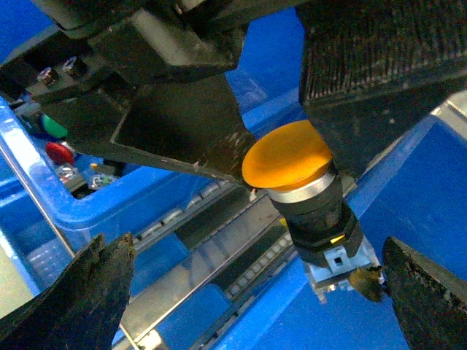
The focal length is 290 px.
Prompt: What's the left-right and up-down distance between where the gripper is pointing and the yellow button, in mm?
Response: 16 to the right; 19 up

Prompt: Would moving the gripper 12 millimeters in its pointing direction leave it still before the yellow button? Write 1 for yes and 0 for no.
Response: 1

